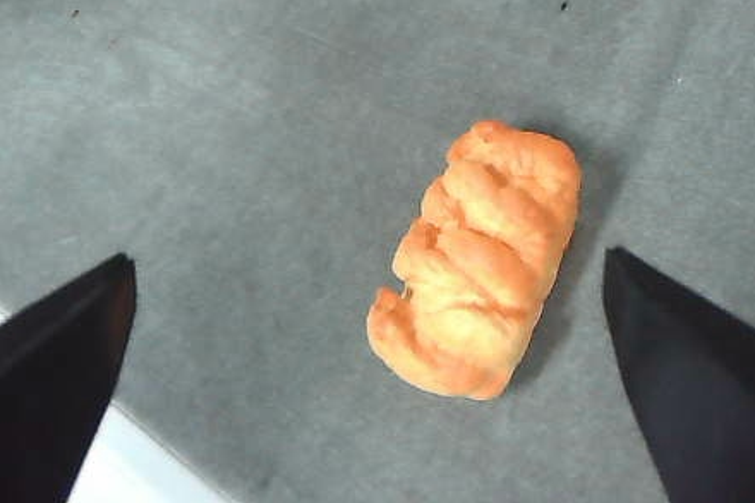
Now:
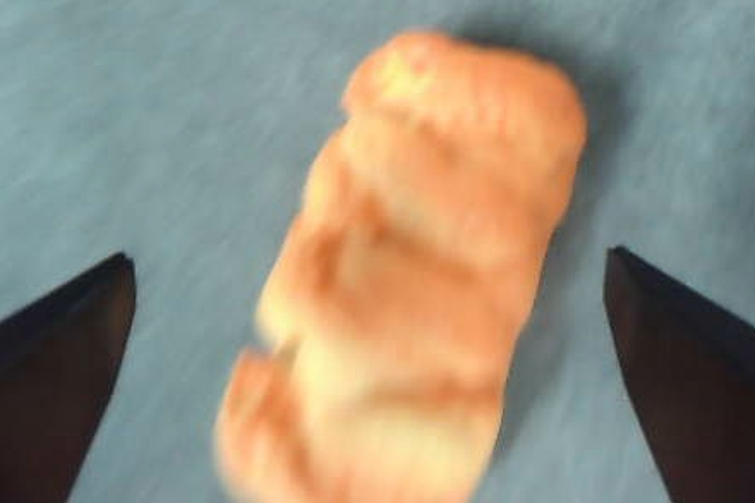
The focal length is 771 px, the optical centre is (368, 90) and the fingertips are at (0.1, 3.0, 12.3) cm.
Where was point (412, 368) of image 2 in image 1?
[475, 293]
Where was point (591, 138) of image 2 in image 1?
[594, 191]
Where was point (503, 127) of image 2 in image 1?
[532, 169]
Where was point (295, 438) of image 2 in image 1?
[408, 327]
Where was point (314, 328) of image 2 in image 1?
[422, 271]
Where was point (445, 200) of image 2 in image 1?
[497, 205]
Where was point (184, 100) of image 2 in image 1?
[354, 165]
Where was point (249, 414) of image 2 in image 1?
[384, 315]
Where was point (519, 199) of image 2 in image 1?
[538, 206]
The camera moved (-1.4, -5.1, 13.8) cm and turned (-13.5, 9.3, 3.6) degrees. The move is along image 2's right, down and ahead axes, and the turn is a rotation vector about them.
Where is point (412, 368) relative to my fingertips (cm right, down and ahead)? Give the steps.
In image 1: (475, 293)
Lens distortion: small
Corrected for the turn = (475, 293) rotated by (13.5, -9.3, -3.6) degrees = (354, 103)
Parallax in y = 103 - 368 = -265 px
Pixels from centre = 103 - 90 = 13 px
Depth = (focal length * move down - pixels from centre * move ahead) / parallax = (771 * (-5.1) - 13 * 13.8) / (-265) = (-3932.1 - 179.4) / (-265) = -4111.5 / (-265) = 15.5 cm
Right of the camera = (x - centre x) * depth / focal length = (412 - 368) * 15.5 / 771 = 0.9 cm
Down from the camera = (y - centre y) * depth / focal length = (368 - 90) * 15.5 / 771 = 5.6 cm
Offset = (right, down, depth) - fingertips = (0.9, 5.6, 15.5) - (0.1, 3.0, 12.3) = (0.8, 2.6, 3.2) cm
Between the fingers? no
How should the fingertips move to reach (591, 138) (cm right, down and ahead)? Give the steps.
In image 1: (594, 191)
Lens distortion: small
Corrected for the turn = (594, 191) rotated by (13.5, -9.3, -3.6) degrees = (463, -2)
Parallax in y = -2 - 138 = -140 px
Pixels from centre = -2 - 90 = -92 px
Depth = (focal length * move down - pixels from centre * move ahead) / parallax = (771 * (-5.1) - (-92) * 13.8) / (-140) = (-3932.1 - (-1269.6)) / (-140) = -2662.5 / (-140) = 19.0 cm
Right of the camera = (x - centre x) * depth / focal length = (591 - 368) * 19.0 / 771 = 5.5 cm
Down from the camera = (y - centre y) * depth / focal length = (138 - 90) * 19.0 / 771 = 1.2 cm
Offset = (right, down, depth) - fingertips = (5.5, 1.2, 19.0) - (0.1, 3.0, 12.3) = (5.4, -1.8, 6.7) cm
Between the fingers? no
